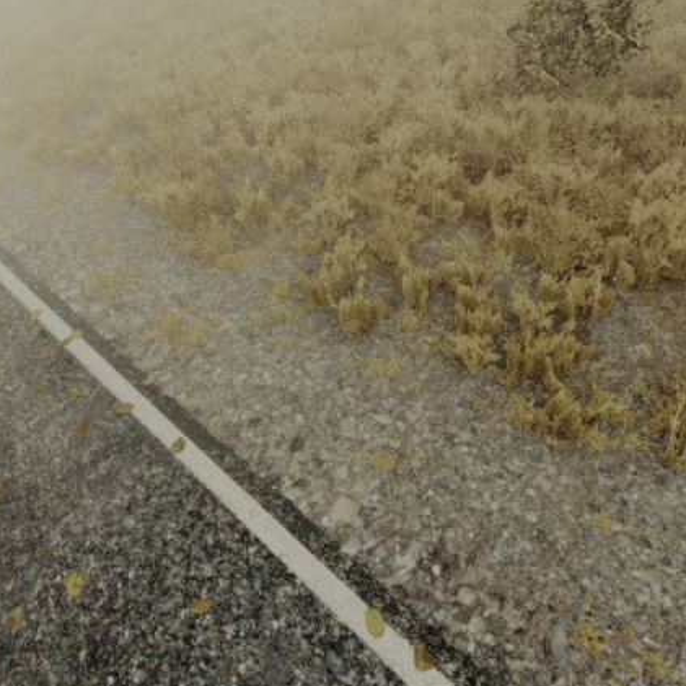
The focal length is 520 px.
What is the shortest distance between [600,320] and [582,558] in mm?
1997

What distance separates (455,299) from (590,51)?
3.58 metres

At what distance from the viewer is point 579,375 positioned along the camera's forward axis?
14.6 feet

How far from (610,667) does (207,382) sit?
333 cm

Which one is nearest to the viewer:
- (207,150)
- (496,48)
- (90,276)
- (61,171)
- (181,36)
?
(90,276)

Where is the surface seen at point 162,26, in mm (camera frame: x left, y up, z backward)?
(3830, 6720, -9956)

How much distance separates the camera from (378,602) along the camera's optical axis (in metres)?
3.50

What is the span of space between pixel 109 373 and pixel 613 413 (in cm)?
414

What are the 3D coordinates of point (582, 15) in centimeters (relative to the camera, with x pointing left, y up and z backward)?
(-267, 371, -589)

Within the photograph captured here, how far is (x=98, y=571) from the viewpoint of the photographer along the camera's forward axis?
3.62 metres

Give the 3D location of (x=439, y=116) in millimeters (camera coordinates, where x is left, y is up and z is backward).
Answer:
(-1149, 2778, -6283)

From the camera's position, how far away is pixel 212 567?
3.61m

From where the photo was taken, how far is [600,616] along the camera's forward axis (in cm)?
349

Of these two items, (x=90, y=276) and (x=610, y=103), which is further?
(x=610, y=103)

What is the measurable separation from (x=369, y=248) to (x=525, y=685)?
3394 millimetres

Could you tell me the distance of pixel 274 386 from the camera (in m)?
4.65

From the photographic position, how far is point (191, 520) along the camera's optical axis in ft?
12.5

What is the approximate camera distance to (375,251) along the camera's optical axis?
5.56 m

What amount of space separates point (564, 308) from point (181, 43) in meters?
9.23

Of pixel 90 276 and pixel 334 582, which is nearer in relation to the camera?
pixel 334 582

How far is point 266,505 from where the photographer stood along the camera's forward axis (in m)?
3.89

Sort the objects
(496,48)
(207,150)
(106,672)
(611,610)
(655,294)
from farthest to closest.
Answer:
1. (496,48)
2. (207,150)
3. (655,294)
4. (611,610)
5. (106,672)

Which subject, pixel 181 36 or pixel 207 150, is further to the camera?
pixel 181 36
